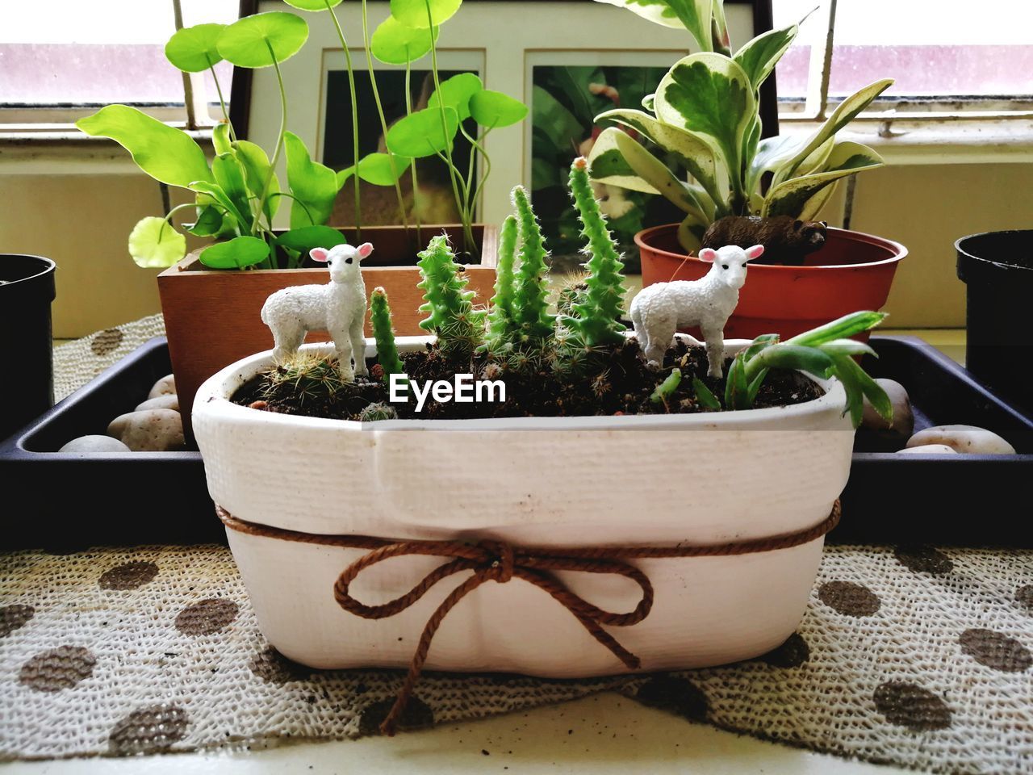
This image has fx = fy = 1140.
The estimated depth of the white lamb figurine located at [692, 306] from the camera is 14.3 inches.
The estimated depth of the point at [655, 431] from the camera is 12.7 inches.
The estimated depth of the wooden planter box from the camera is 18.4 inches.
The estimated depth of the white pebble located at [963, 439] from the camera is 17.9 inches.
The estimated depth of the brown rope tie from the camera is 13.1 inches.
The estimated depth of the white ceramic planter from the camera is 13.1 inches.
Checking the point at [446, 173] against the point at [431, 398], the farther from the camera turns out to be the point at [446, 173].
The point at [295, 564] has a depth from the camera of 13.6 inches.
